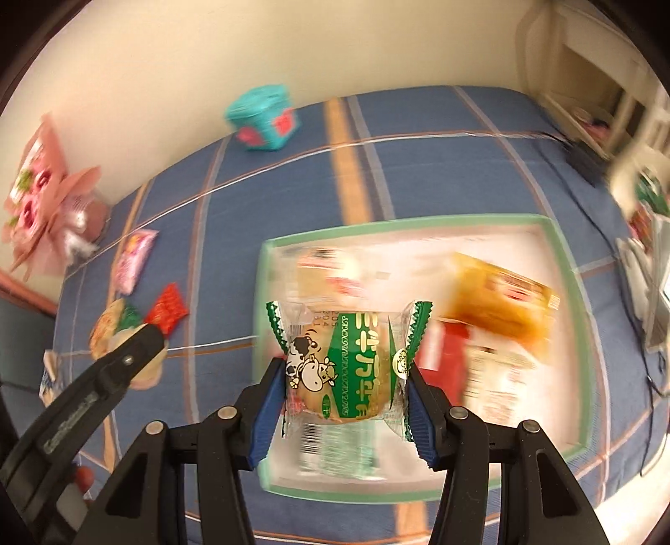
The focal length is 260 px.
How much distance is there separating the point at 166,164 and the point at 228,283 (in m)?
0.41

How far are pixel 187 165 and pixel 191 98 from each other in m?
0.14

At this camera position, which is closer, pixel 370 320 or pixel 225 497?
pixel 225 497

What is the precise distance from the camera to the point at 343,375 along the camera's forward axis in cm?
10.3

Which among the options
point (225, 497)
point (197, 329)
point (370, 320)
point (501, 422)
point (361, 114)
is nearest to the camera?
point (225, 497)

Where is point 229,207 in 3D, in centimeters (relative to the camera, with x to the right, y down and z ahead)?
(-14.6, -11.6, 30.6)

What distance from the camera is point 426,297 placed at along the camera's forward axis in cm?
22.0

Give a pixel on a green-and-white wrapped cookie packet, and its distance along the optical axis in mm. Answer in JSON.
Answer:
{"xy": [347, 369], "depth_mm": 103}

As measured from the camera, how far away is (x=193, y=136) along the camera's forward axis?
0.39m

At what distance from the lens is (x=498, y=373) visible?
168 mm

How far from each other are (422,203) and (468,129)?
174mm

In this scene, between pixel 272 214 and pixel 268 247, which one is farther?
pixel 272 214

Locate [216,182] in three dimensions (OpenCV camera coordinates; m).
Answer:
(-0.187, -0.171, 0.333)

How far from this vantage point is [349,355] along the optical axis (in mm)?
105

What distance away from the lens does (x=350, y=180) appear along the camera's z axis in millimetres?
277

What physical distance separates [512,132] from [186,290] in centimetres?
51.4

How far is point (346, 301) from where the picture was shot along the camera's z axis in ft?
0.60

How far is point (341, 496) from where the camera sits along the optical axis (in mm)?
158
